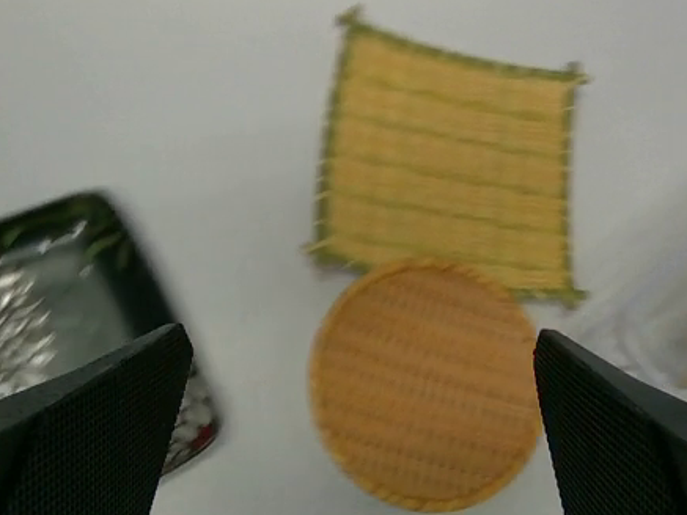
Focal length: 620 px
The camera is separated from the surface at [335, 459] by 0.406 meters.
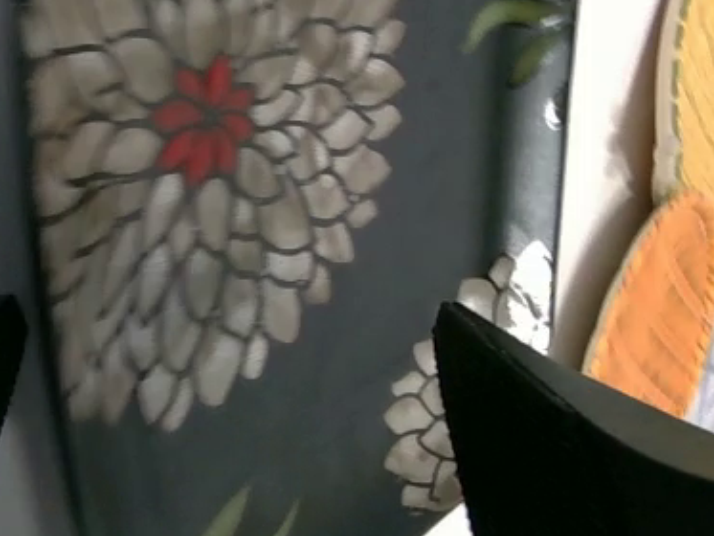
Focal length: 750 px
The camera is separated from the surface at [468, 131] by 0.234 meters.
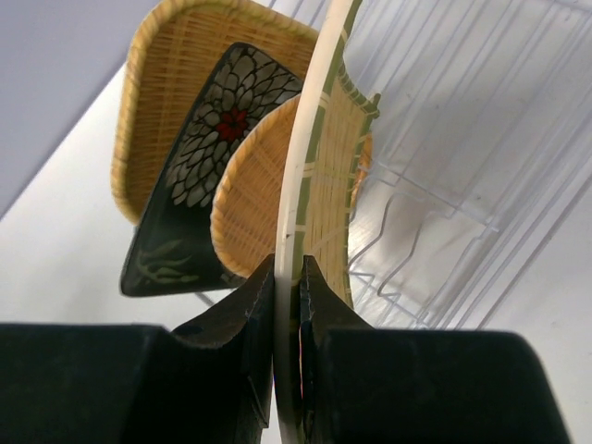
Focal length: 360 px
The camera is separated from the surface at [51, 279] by 0.584 meters.
